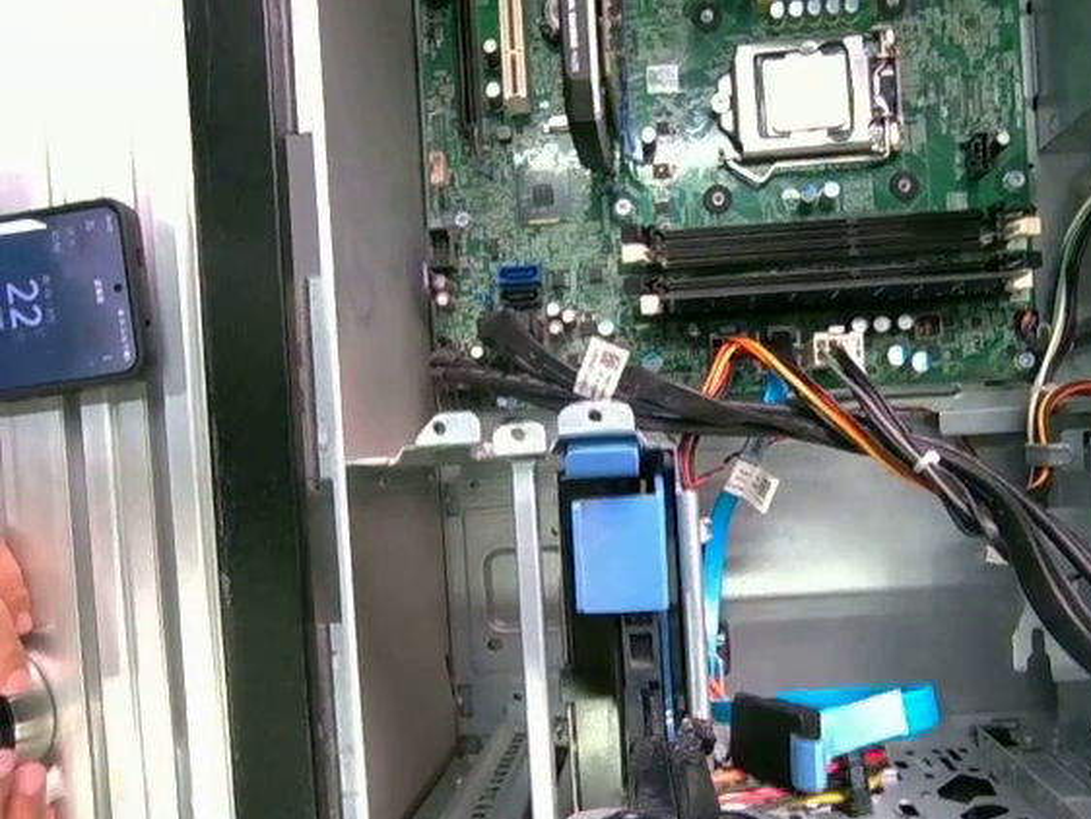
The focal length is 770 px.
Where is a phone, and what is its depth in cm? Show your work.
Pixel: (68, 295)
Edges: (64, 207), (77, 387)
Apparent span = √((77 − 64)² + (387 − 207)²) = 180 px
Actual span ≈ 7.8 cm
Distance from the camera = focal length × actual span ÷ apparent span = 770 × 7.8 ÷ 180 = 33.4 cm
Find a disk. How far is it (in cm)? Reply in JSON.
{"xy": [624, 548], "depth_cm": 17.6}
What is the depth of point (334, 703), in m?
0.169
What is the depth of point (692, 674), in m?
0.187
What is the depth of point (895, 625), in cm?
32.9
